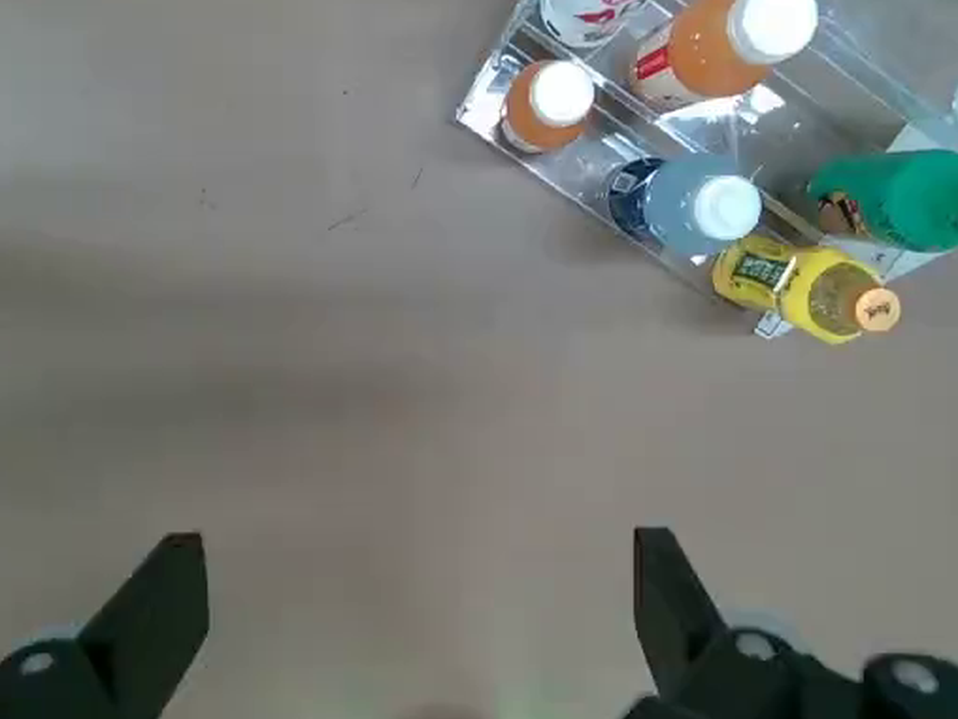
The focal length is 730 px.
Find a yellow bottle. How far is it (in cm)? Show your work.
Position in the image: (830, 295)
Edges: (792, 323), (825, 247)
Span in the image = sqrt((825 - 792)^2 + (323 - 247)^2) = 83 px
Actual span ≈ 5.9 cm
Depth = focal length * actual span / span in the image = 730 * 5.9 / 83 = 51.9 cm
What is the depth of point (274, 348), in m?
0.680
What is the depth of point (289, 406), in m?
0.687
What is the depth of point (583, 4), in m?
0.437
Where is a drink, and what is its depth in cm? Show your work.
Position in the image: (717, 50)
Edges: (694, 2), (753, 86)
Span in the image = sqrt((753 - 694)^2 + (86 - 2)^2) = 103 px
Actual span ≈ 5.9 cm
Depth = focal length * actual span / span in the image = 730 * 5.9 / 103 = 41.8 cm
